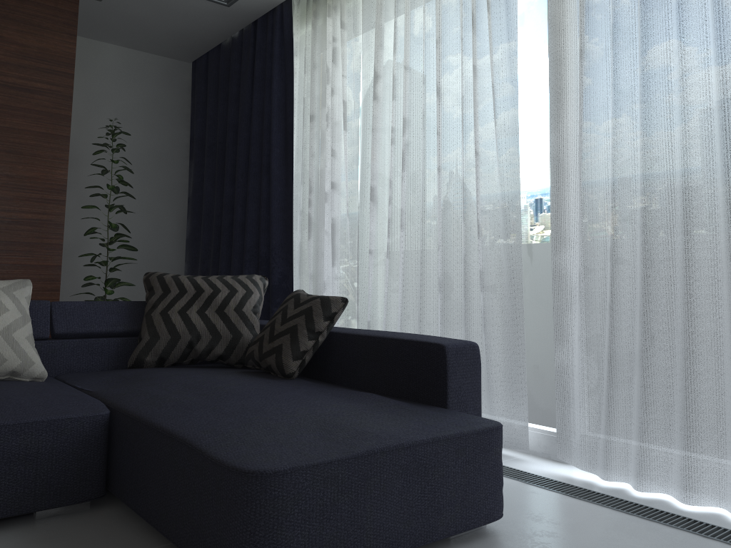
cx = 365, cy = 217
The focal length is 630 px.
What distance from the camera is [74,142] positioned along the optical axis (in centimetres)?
470

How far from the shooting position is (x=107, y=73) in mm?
4891

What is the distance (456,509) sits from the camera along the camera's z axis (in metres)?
1.65

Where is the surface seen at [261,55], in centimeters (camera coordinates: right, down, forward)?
(-73, -114, 440)

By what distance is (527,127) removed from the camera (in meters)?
2.79

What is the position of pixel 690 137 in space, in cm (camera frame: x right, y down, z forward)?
(107, -26, 207)

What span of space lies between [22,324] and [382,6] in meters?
2.34

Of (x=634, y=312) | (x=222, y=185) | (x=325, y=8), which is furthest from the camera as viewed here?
(x=222, y=185)

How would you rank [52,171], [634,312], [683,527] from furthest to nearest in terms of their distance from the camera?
[52,171] → [634,312] → [683,527]

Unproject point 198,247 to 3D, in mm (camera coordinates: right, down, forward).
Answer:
(-1328, 235, 5025)

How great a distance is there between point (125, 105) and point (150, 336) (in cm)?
278

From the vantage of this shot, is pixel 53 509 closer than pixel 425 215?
Yes

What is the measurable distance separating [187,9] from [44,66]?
1067 millimetres

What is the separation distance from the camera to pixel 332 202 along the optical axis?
3652 millimetres

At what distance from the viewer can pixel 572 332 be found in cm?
239

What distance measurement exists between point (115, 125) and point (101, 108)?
15 centimetres

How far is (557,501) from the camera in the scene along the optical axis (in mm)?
2032

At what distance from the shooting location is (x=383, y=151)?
3.39 metres

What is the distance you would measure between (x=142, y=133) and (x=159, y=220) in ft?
2.30

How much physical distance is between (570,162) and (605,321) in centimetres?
62

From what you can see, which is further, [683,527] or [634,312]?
[634,312]

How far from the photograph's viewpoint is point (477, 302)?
2.83m

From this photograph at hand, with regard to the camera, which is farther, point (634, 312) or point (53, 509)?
point (634, 312)
